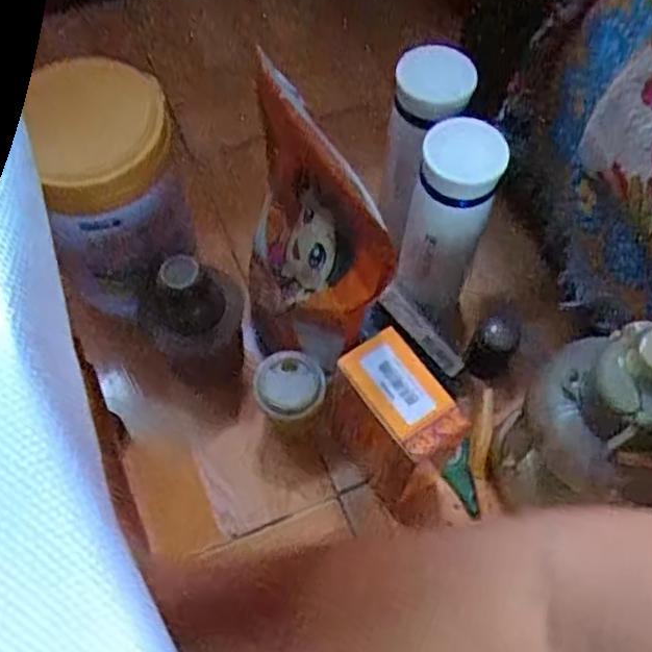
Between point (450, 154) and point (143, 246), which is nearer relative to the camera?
point (450, 154)

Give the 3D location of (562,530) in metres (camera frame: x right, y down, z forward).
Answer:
(0.086, 0.074, 0.264)

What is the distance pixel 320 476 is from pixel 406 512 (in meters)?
0.080

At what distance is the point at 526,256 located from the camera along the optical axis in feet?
2.208

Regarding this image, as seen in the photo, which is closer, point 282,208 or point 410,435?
point 410,435

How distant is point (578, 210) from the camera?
55.9cm

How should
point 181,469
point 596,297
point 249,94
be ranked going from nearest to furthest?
1. point 596,297
2. point 181,469
3. point 249,94

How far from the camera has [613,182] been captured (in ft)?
1.661

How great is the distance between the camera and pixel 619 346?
1.549ft

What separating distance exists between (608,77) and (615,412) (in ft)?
0.713

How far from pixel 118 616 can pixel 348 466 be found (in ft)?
1.828

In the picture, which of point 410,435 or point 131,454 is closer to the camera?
point 410,435

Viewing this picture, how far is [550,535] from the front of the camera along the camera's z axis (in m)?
0.266

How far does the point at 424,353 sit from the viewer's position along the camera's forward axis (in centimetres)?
65.8

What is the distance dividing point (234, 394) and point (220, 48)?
331 millimetres

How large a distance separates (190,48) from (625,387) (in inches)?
20.52

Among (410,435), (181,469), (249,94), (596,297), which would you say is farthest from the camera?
(249,94)

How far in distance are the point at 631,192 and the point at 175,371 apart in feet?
1.283

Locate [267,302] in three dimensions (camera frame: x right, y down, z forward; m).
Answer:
(-0.052, -0.021, 0.641)

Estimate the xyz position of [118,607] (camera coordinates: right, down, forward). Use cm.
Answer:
(-2.5, 3.4, 8.7)

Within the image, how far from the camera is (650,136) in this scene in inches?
18.06

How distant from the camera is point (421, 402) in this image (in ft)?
1.678

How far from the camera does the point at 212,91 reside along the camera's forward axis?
743mm
